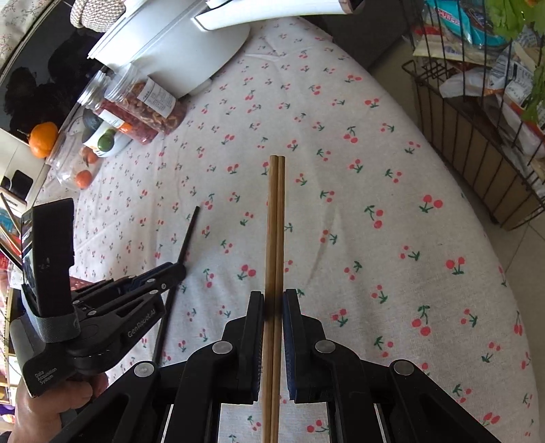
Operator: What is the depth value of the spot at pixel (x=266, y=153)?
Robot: 0.238 m
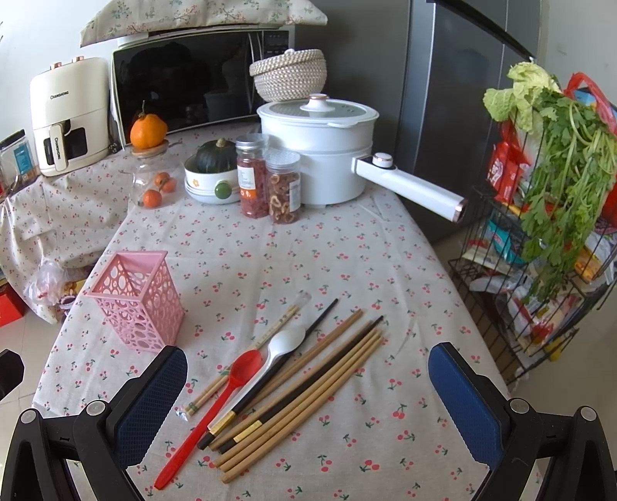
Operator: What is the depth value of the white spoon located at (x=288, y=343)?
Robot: 0.309 m
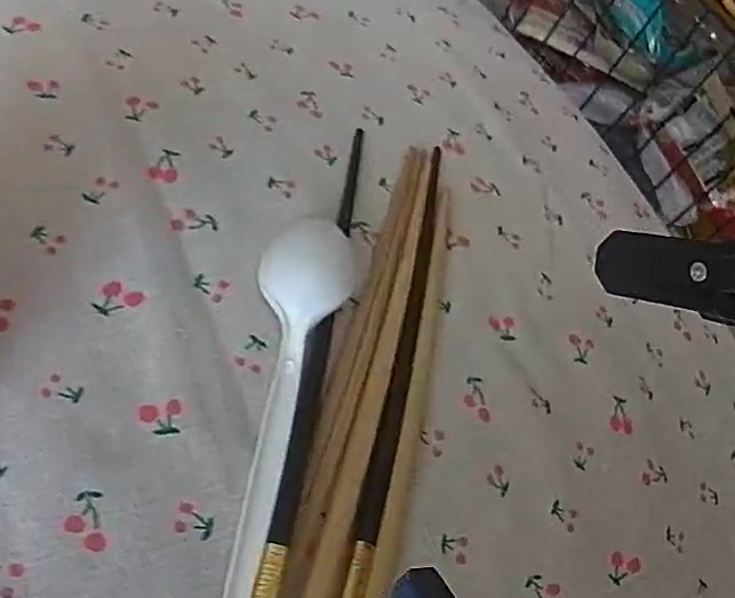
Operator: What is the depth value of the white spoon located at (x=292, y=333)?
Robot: 0.242 m
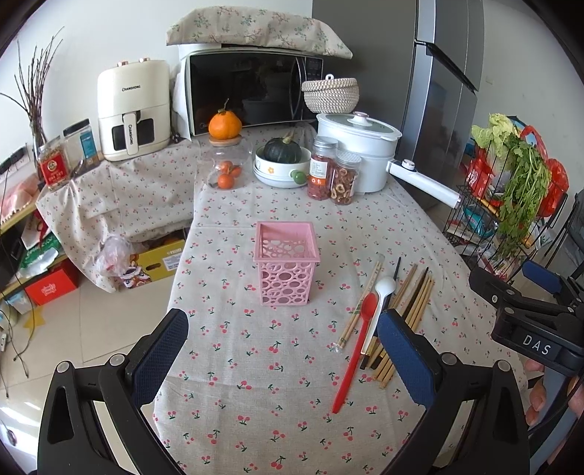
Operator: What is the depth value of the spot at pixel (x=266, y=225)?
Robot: 0.315 m
